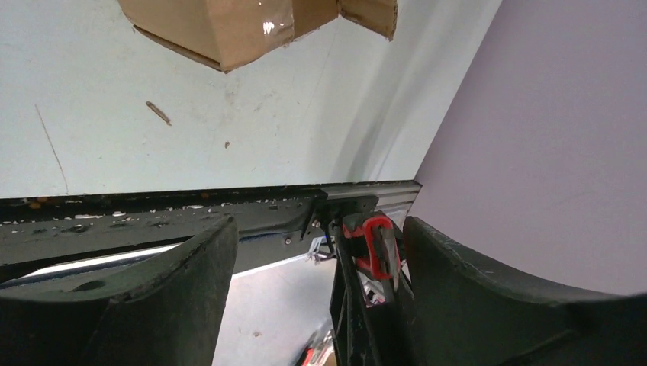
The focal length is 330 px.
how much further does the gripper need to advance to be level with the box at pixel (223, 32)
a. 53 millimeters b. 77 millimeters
b. 77 millimeters
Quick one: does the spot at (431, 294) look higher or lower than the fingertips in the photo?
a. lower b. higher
a. lower
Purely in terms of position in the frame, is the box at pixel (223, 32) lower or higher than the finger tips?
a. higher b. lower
a. higher
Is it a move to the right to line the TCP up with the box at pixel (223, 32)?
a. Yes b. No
b. No
